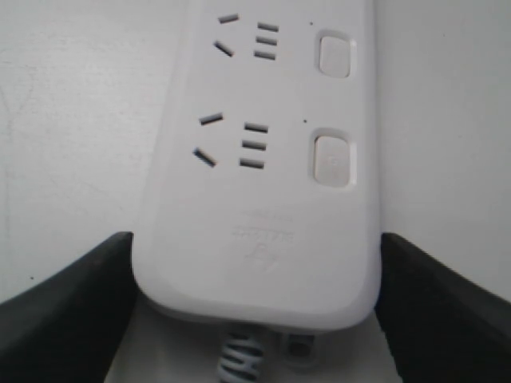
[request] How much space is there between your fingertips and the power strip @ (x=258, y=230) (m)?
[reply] 0.028
